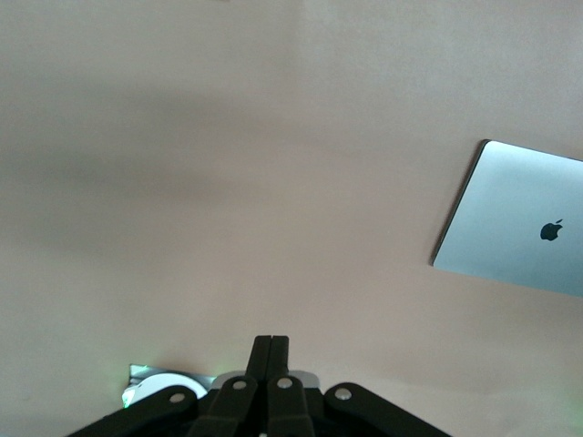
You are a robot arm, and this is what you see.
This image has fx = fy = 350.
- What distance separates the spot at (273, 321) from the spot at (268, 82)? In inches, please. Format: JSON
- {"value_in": 15.4}
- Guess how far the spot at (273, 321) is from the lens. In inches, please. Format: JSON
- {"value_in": 24.4}
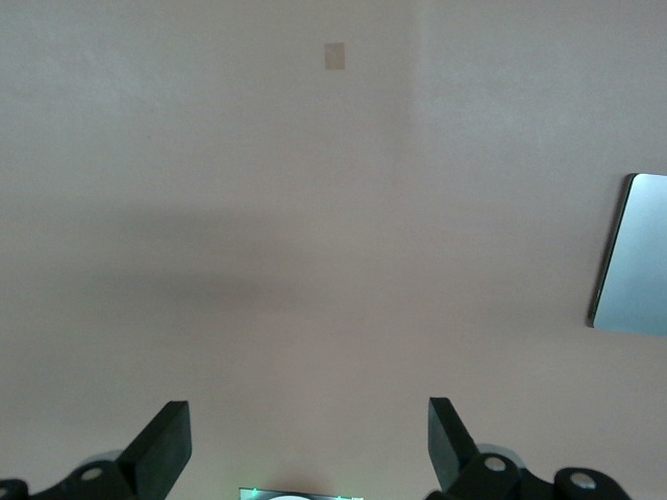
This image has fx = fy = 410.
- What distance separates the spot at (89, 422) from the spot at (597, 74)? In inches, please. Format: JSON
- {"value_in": 33.2}
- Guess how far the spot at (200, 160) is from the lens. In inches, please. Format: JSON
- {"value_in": 20.1}
